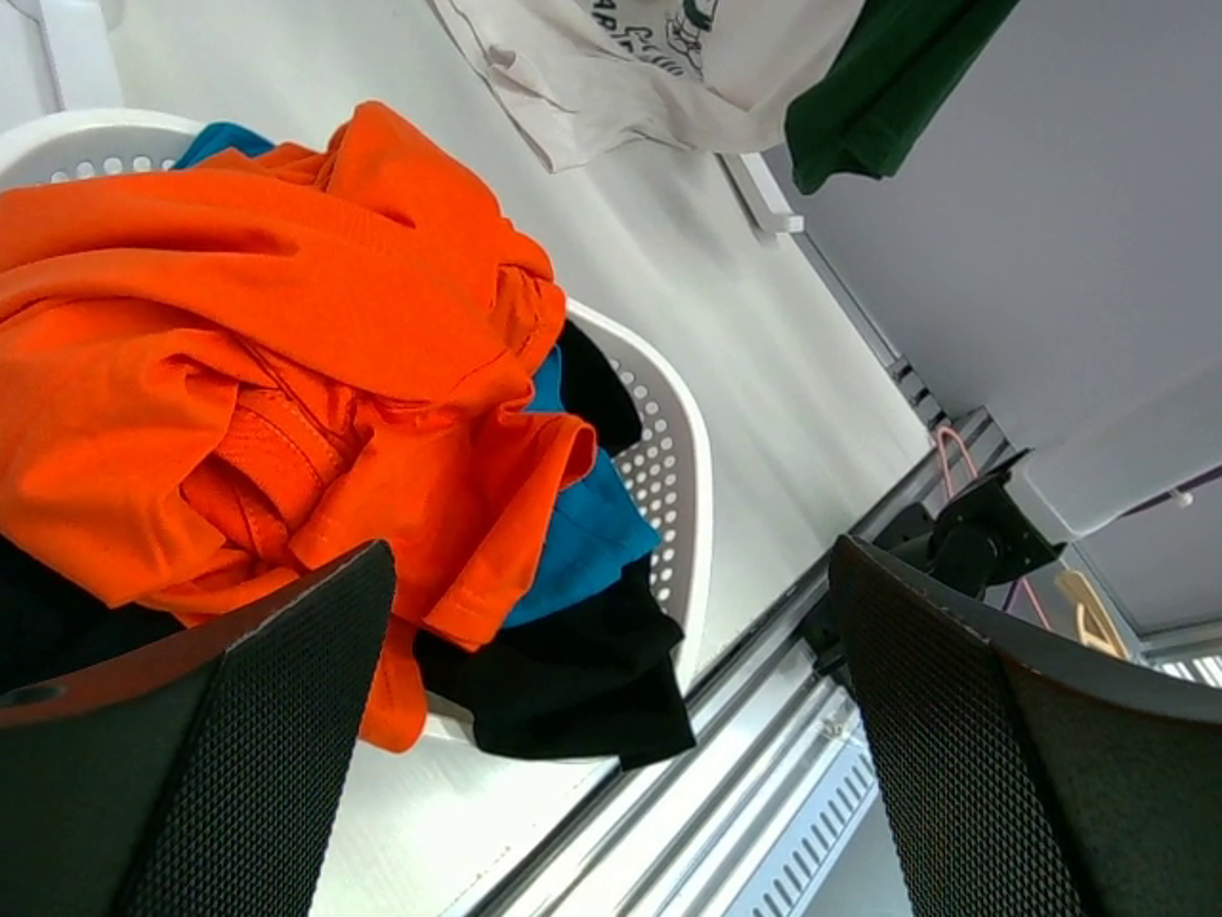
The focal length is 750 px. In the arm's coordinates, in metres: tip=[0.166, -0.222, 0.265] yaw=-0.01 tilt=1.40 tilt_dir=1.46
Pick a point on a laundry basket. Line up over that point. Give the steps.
Laundry basket: pixel (104, 142)
Spot straight below the gripper: (394, 693)
Gap right in the image: about -0.154 m
Gap up in the image: about 0.221 m
Image right, in the arm's axes = (cos(yaw), sin(yaw)) = (cos(-0.01), sin(-0.01)) = (1.000, -0.010)
Image up, in the arm's axes = (-sin(yaw), cos(yaw)) = (0.010, 1.000)
Move = gap right * image right + gap up * image up = -0.154 * (1.000, -0.010) + 0.221 * (0.010, 1.000) = (-0.152, 0.223) m
Target = tip + move = (0.166, -0.222) + (-0.152, 0.223) = (0.014, 0.001) m
Length of the move = sqrt((-0.152)^2 + 0.223^2) = 0.270 m
Lined up to begin with (within 0.02 m)? 0.270 >= 0.02, so no
